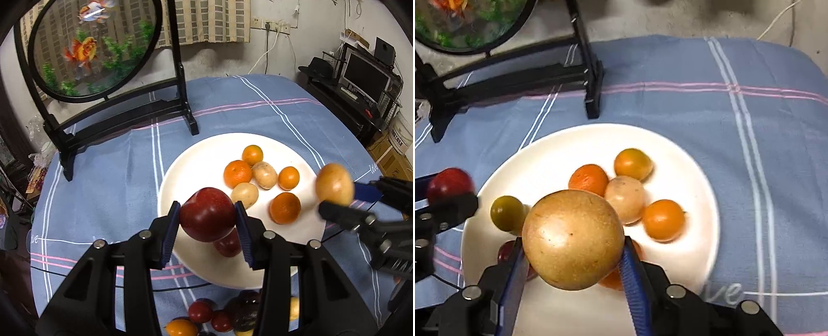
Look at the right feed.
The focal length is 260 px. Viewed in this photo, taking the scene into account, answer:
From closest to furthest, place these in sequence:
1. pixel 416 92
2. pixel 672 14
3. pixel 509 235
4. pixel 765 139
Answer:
pixel 509 235 → pixel 765 139 → pixel 672 14 → pixel 416 92

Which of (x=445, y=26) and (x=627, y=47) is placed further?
(x=627, y=47)

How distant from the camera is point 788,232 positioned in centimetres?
20.8

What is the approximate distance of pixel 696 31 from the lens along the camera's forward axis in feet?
2.951

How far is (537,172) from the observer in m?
0.301

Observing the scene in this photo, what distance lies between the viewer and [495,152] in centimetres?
35.3

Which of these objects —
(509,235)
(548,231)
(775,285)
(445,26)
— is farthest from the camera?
(445,26)

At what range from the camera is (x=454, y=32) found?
0.330 meters

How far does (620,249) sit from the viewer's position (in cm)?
10.7

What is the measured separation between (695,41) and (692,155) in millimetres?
306

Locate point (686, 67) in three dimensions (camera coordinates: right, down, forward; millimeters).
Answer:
(116, -170, 406)

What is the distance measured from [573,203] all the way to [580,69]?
1.138ft

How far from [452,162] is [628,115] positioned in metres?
0.298

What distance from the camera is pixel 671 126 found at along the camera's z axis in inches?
12.87

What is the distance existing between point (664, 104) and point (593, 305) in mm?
275

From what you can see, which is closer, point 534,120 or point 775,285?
point 775,285

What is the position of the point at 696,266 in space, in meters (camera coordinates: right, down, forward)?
(0.064, 0.078, 0.193)

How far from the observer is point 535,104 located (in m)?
0.431

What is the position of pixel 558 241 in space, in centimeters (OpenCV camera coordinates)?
(-2.4, 2.8, 9.5)

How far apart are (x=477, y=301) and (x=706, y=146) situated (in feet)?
0.921

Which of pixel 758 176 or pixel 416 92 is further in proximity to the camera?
pixel 416 92

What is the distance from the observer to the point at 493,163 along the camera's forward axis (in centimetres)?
33.8

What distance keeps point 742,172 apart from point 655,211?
0.386 feet
